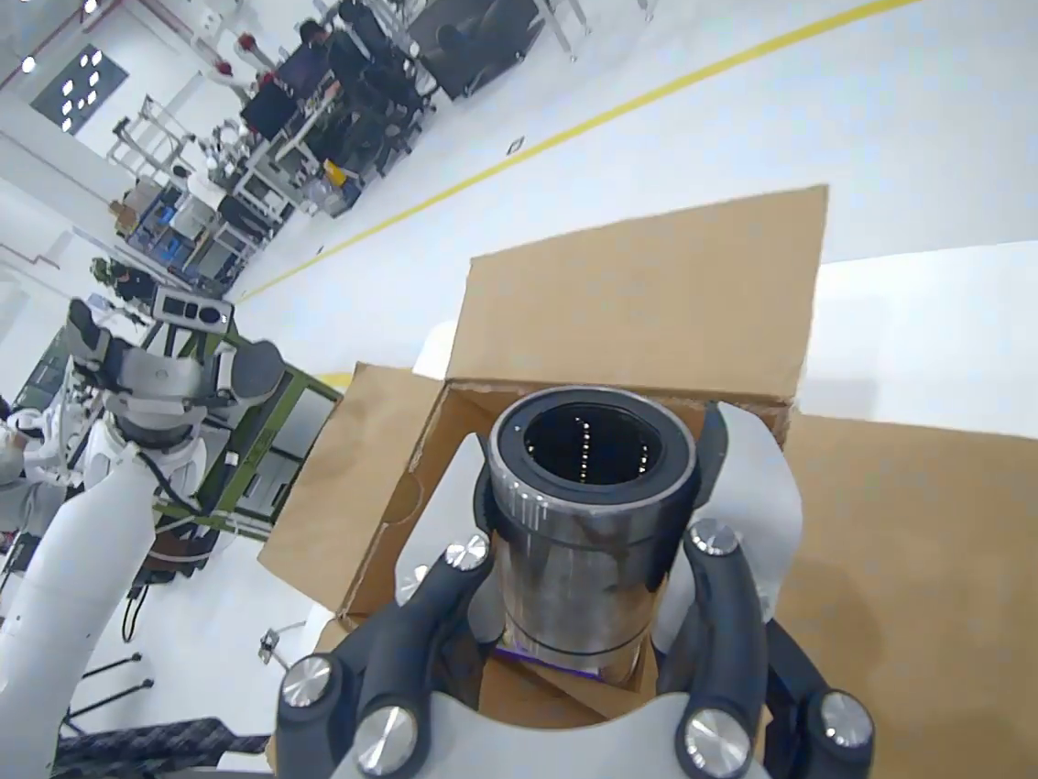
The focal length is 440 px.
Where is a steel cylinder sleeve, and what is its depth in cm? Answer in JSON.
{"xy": [628, 496], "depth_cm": 9.1}
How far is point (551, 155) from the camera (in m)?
2.308
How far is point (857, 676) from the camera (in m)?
0.163
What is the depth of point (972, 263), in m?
0.341
